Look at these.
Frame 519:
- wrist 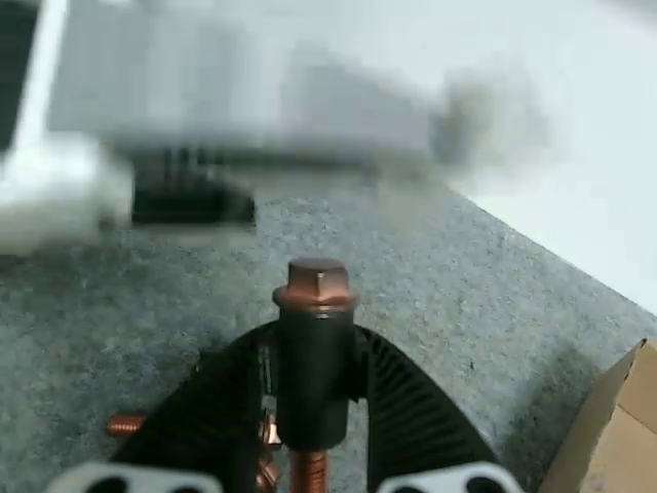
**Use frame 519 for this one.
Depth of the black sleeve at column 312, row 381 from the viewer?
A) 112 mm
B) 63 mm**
A

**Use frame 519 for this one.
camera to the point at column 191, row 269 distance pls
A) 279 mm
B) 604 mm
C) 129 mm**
A

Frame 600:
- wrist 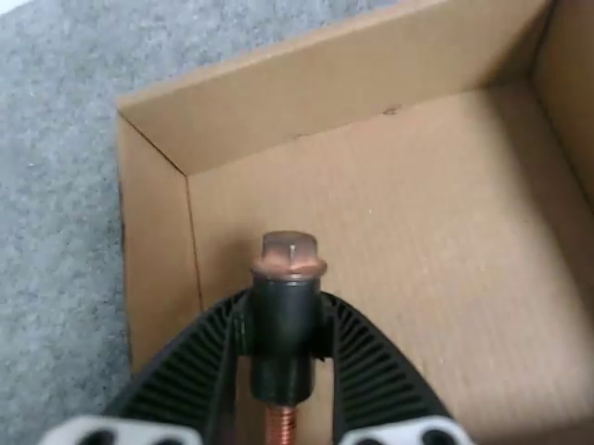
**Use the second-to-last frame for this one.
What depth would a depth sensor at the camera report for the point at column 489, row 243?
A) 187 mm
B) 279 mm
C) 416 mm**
C

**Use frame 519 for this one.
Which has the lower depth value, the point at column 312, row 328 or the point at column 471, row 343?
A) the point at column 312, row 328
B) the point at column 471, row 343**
A

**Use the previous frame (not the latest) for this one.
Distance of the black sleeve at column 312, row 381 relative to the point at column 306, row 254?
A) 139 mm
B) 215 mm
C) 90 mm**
B

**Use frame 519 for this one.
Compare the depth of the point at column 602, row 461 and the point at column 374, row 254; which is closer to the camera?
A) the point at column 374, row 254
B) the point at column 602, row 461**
B

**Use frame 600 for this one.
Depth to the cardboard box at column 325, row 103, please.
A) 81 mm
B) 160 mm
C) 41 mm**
B

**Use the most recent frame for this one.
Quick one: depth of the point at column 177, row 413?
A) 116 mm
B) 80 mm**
B

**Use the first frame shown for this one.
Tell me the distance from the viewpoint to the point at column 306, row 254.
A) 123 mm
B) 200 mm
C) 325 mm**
C

